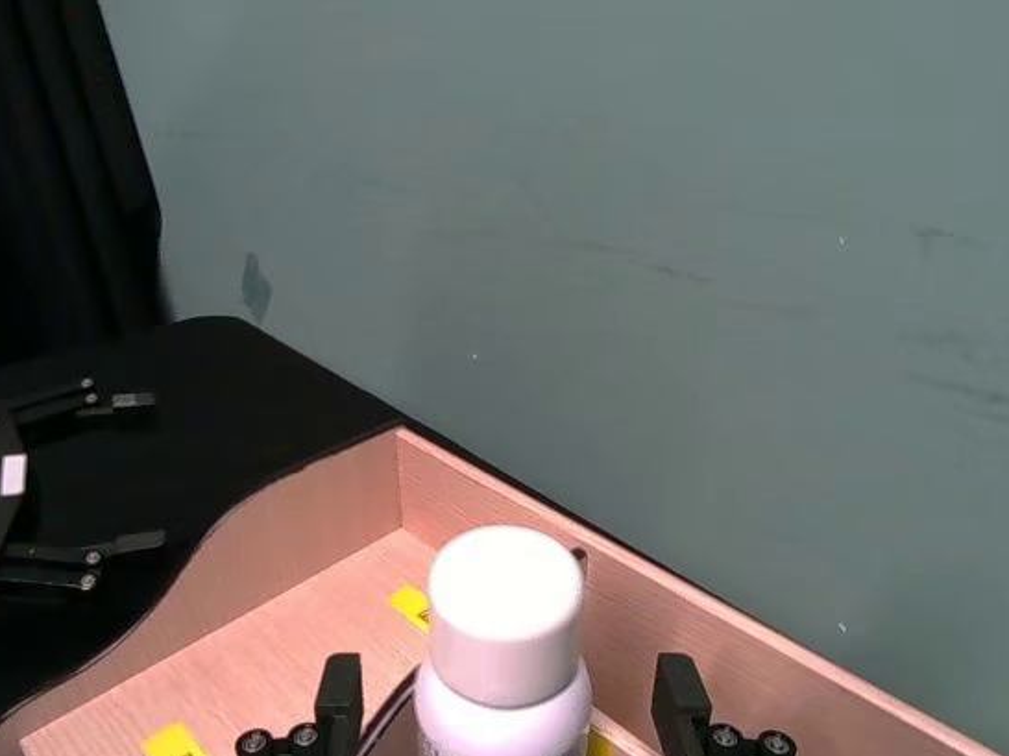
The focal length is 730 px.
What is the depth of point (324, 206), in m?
0.61
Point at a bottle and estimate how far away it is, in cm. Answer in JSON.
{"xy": [503, 684], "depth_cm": 15.7}
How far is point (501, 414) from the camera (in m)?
0.54
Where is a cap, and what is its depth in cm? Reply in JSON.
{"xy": [507, 583], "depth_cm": 16.0}
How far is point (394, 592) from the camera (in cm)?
31.2
